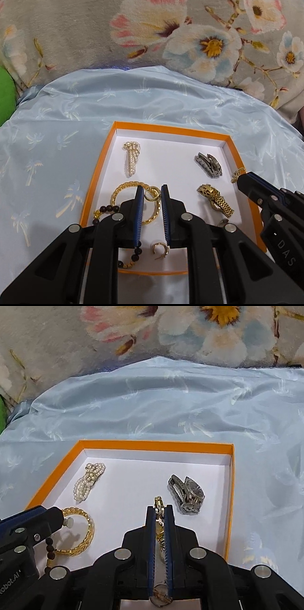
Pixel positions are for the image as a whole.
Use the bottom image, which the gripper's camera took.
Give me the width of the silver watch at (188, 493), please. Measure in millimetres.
Just about 30 millimetres.
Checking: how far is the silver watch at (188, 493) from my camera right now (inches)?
Maybe 7.7 inches.
